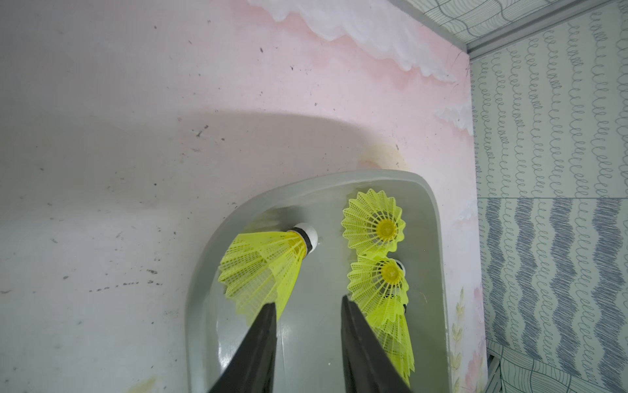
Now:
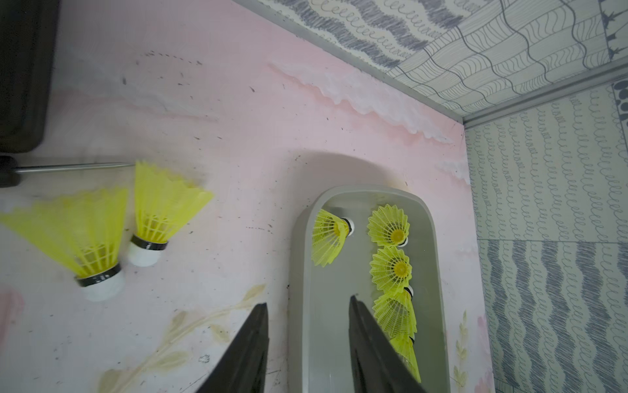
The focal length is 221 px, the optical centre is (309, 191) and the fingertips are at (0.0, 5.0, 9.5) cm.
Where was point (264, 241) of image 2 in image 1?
[145, 302]
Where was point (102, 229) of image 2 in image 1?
out of view
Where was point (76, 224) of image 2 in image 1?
out of view
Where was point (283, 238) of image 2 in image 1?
[182, 287]
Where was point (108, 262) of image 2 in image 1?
out of view
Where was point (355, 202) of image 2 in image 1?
[321, 194]
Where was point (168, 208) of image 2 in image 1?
out of view
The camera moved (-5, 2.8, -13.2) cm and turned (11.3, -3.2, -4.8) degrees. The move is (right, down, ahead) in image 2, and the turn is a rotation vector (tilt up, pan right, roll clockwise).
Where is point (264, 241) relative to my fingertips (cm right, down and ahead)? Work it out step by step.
In image 1: (145, 302)
Lens distortion: small
Without the rotation = (145, 302) rotated by (-11.3, 3.2, 4.8) degrees = (134, 341)
Disparity in x = 134 - 264 = -130 px
Pixels from centre = 134 - 309 = -175 px
Depth = (focal length · move right - pixels from centre · move ahead) / disparity = (221 · (-5) - (-175) · (-13.2)) / (-130) = (-1105 - 2310) / (-130) = -3415 / (-130) = 26.3 cm
Right of the camera ≈ -5.3 cm
Down from the camera ≈ 5.6 cm
Offset = (right, down, depth) - fingertips = (-5.3, 5.6, 26.3) - (0.0, 5.0, 9.5) = (-5.3, 0.6, 16.8) cm
Would the fingertips close on that exact spot? no
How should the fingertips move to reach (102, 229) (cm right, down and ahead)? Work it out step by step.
In image 1: out of view, so can't triangulate
Depth ≈ 15.9 cm
Right of the camera = (x - centre x) · depth / focal length = (102 - 309) · 15.9 / 221 = -14.9 cm
Down from the camera = (y - centre y) · depth / focal length = (229 - 191) · 15.9 / 221 = 2.7 cm
Offset = (right, down, depth) - fingertips = (-14.9, 2.7, 15.9) - (0.0, 5.0, 9.5) = (-14.9, -2.3, 6.4) cm
Would the fingertips close on that exact spot? no
